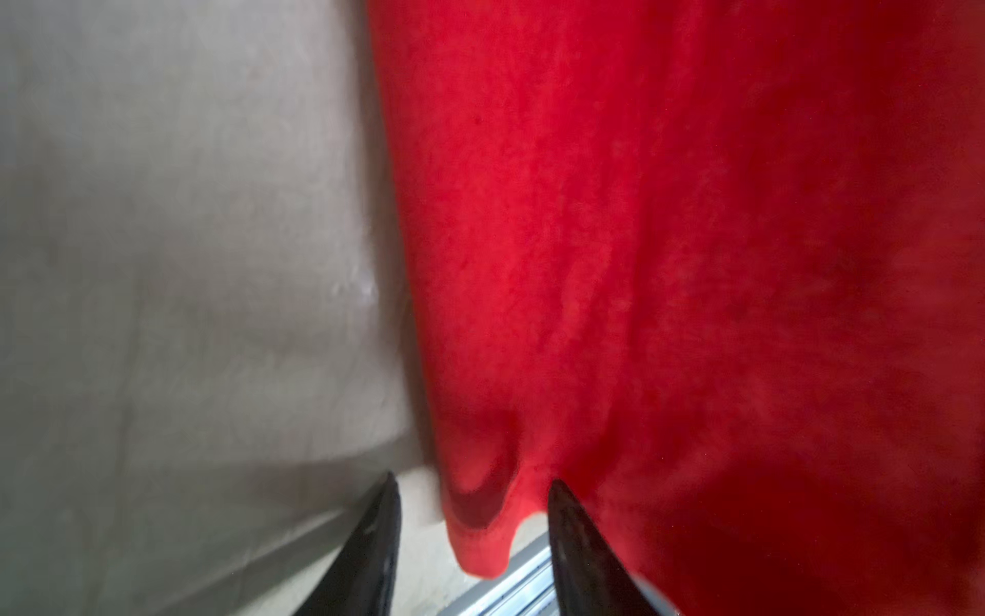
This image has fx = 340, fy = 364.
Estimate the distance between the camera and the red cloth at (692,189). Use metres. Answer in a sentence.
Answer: By my estimate, the red cloth is 0.077 m from the camera.
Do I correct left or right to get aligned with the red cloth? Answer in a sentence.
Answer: The side of the gripper that the red cloth is on is the right.
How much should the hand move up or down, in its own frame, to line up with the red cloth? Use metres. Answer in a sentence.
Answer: In the gripper frame, the vertical correction needed to align with the red cloth is 0.073 m up.
